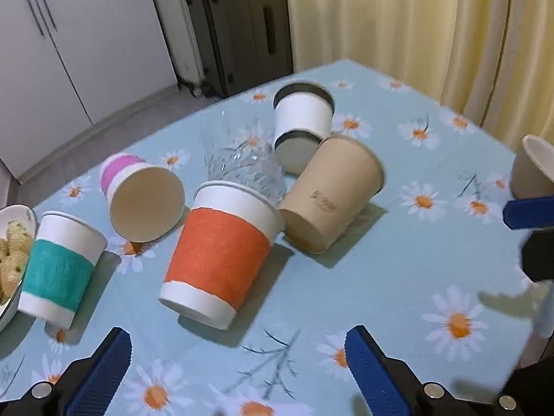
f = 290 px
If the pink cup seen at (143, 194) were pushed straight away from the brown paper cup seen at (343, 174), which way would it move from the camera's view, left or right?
left
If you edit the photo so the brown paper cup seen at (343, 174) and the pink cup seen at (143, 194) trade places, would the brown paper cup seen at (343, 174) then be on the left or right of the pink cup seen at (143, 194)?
left
